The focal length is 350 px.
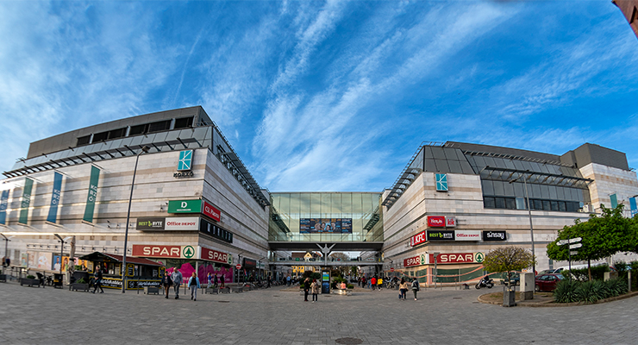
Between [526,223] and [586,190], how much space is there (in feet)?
58.1

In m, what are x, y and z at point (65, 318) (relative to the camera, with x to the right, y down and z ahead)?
(-7.93, 4.57, 10.99)

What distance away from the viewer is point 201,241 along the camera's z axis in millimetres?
39281

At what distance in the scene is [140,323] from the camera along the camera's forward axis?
1098 centimetres

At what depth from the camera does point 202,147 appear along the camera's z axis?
4162 centimetres

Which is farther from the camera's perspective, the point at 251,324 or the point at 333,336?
the point at 251,324

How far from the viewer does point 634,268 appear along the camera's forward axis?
1909 cm

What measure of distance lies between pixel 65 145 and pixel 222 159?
31.1m

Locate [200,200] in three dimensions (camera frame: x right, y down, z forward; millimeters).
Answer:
(-13132, 3104, 38969)

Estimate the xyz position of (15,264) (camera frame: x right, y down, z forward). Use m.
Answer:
(-43.06, 13.01, 49.84)

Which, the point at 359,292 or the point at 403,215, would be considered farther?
the point at 403,215

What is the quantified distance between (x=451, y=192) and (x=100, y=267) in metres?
41.4

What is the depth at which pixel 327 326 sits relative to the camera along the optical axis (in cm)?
1209

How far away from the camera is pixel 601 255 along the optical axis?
2052cm

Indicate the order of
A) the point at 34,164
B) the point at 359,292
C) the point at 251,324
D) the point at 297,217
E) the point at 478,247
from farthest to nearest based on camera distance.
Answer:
the point at 297,217, the point at 34,164, the point at 478,247, the point at 359,292, the point at 251,324

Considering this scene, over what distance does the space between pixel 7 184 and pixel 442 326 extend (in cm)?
7185

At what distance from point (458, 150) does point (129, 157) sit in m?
45.9

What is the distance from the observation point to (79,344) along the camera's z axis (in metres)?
7.81

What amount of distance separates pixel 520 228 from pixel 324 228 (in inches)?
1409

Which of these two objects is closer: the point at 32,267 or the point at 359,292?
the point at 359,292

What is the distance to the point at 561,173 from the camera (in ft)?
197

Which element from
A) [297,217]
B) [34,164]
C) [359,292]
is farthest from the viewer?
[297,217]

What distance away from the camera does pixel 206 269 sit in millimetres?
40969
